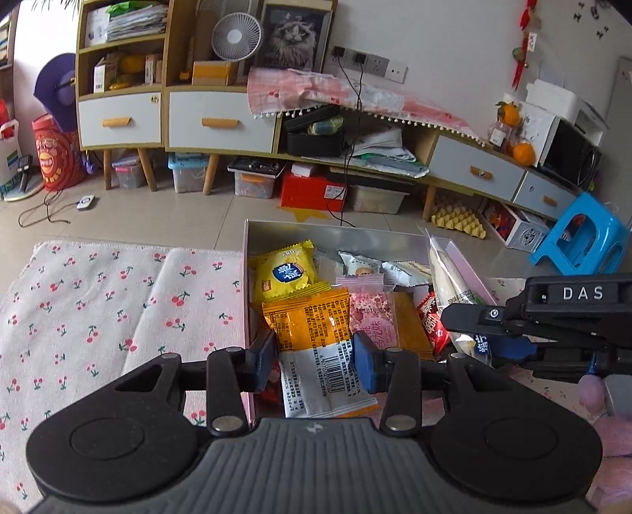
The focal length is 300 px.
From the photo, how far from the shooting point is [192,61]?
74.9 centimetres

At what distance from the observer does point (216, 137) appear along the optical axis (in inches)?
33.66

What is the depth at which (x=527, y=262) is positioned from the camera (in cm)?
113.0

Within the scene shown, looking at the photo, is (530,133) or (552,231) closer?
(530,133)

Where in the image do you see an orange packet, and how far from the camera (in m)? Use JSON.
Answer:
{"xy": [312, 324], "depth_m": 0.141}

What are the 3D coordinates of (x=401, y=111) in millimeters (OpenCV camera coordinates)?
(292, -519, 842)

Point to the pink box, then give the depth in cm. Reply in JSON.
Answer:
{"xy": [246, 277], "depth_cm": 22.2}

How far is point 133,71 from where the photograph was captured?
75.4 cm

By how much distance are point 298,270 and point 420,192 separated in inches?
44.42

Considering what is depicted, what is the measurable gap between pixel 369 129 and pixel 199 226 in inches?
27.08

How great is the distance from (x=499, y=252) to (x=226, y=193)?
3.843 feet

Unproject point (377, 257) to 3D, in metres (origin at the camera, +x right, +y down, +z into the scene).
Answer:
(0.074, -0.012, 0.335)

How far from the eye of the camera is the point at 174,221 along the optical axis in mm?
878

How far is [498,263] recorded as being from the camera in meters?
1.05

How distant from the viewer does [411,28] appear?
829 mm

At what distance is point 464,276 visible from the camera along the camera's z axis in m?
0.31

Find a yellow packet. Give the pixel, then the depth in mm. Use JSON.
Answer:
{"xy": [286, 275], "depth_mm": 235}

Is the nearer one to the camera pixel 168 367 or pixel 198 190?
pixel 168 367

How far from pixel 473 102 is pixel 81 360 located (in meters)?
1.48

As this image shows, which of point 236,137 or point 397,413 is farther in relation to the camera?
point 236,137
